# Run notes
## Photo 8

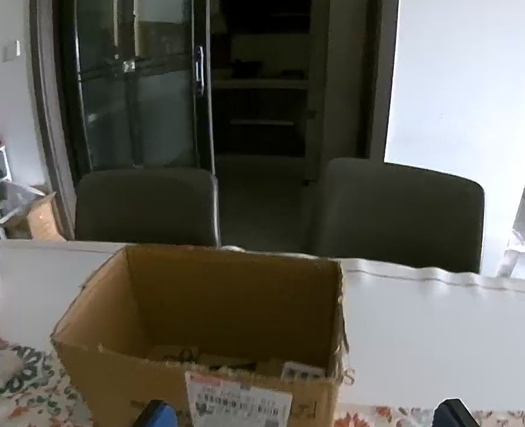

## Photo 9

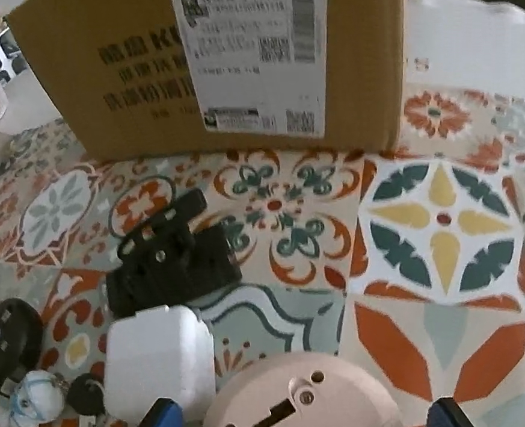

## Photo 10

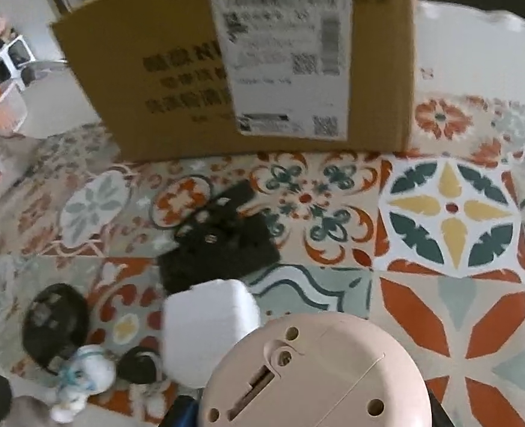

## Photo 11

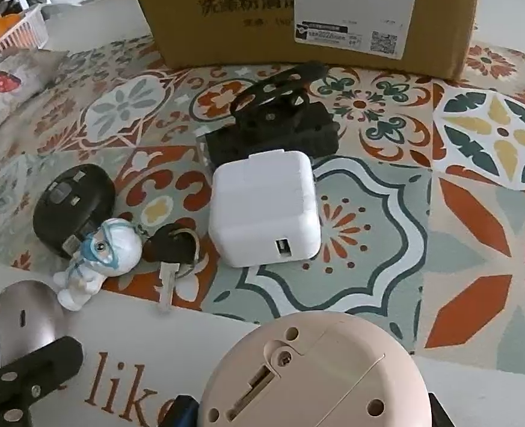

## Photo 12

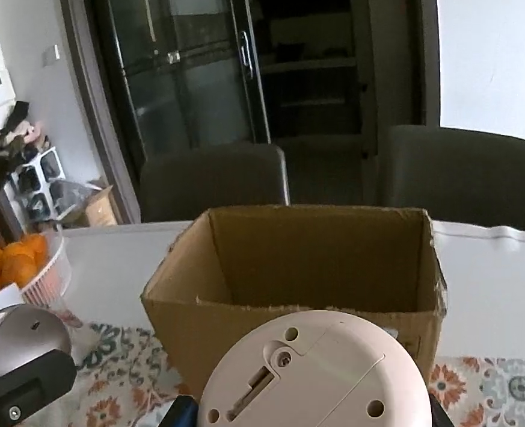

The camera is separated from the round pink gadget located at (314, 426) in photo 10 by 79 mm.
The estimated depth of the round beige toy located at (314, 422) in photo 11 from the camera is 80 mm.
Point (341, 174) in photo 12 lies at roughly 2551 mm from the camera.
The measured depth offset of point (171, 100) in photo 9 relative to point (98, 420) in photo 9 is 69 mm.
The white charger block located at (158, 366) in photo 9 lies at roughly 130 mm from the camera.
